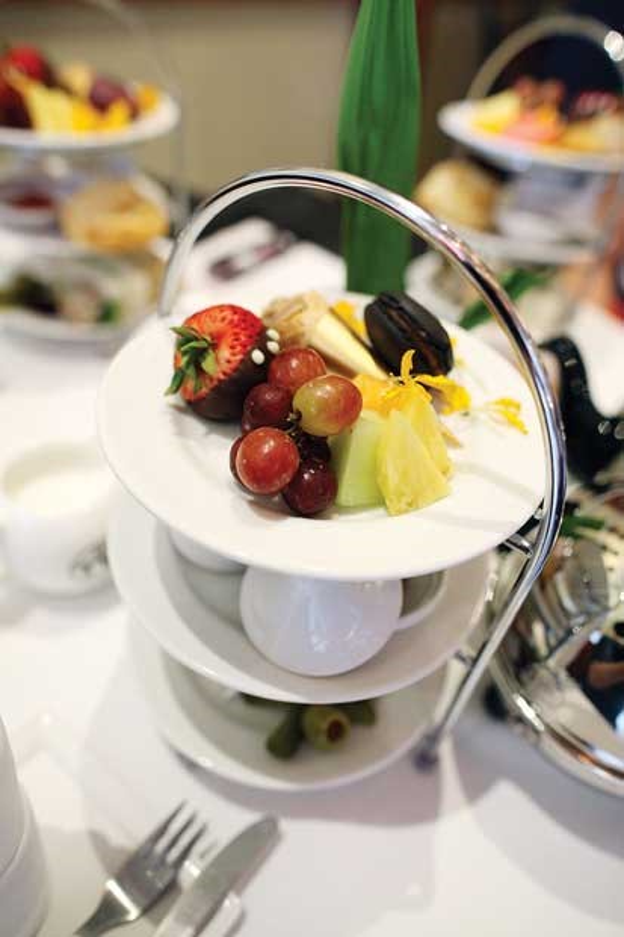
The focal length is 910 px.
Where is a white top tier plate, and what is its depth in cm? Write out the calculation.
Location: (334, 538)
Endpoints: (105, 451), (540, 499)
Apparent span = √((540 − 105)² + (499 − 451)²) = 438 px
True span ≈ 16.4 cm
Depth = focal length × true span / apparent span = 910 × 16.4 / 438 = 34.1 cm
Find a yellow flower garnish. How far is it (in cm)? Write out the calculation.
Location: (410, 386)
Endpoints: (355, 383), (469, 393)
Apparent span = √((469 − 355)² + (393 − 383)²) = 114 px
True span ≈ 4.6 cm
Depth = focal length × true span / apparent span = 910 × 4.6 / 114 = 36.7 cm
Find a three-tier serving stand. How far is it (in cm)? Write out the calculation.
Location: (522, 354)
Endpoints: (322, 173), (522, 603)
Apparent span = √((522 − 322)² + (603 − 173)²) = 474 px
True span ≈ 17.6 cm
Depth = focal length × true span / apparent span = 910 × 17.6 / 474 = 33.8 cm
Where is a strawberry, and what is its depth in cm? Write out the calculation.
Location: (219, 360)
Endpoints: (200, 414), (239, 306)
Apparent span = √((239 − 200)² + (414 − 306)²) = 115 px
True span ≈ 4.7 cm
Depth = focal length × true span / apparent span = 910 × 4.7 / 115 = 37.2 cm
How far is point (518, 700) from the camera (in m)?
0.419
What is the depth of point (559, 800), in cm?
43.5
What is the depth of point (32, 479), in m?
0.490
